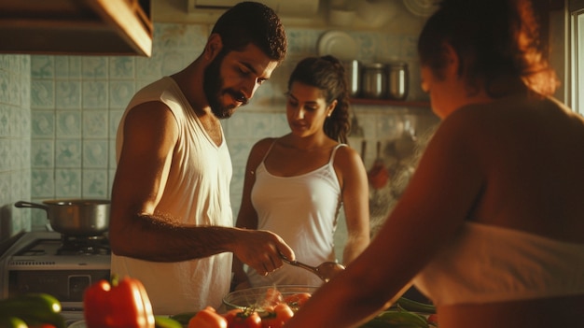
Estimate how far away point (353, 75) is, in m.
3.555
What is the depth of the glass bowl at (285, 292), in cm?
151.9
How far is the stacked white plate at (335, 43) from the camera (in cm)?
358.0
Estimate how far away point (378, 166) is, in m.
3.674
